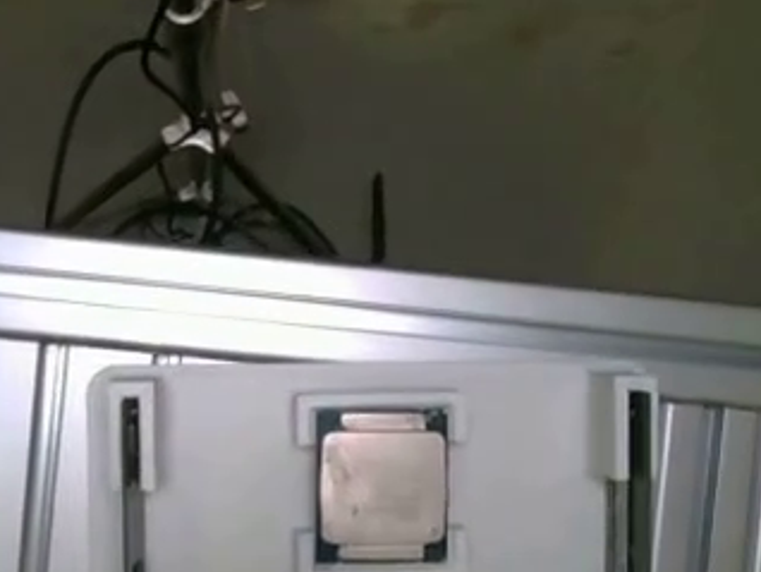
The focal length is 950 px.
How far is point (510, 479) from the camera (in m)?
0.330
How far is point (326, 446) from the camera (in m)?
0.314
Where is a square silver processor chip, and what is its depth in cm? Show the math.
Pixel: (379, 460)
Edges: (382, 412), (382, 561)
Span in the image = 561 - 412 = 149 px
Real span ≈ 5.0 cm
Distance = focal length × real span / span in the image = 950 × 5.0 / 149 = 31.9 cm
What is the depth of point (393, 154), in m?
1.195
